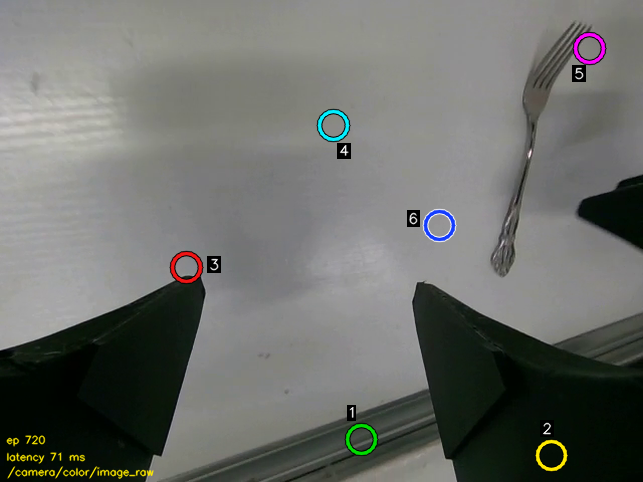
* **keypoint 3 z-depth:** 24.7 centimeters
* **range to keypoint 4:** 25.6 centimeters
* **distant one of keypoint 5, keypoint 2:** keypoint 5
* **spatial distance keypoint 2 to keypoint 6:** 26.2 centimeters
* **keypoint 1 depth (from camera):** 35.8 centimeters
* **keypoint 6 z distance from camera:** 31.5 centimeters
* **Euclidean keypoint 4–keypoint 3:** 13.0 centimeters
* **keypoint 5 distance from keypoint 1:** 38.8 centimeters
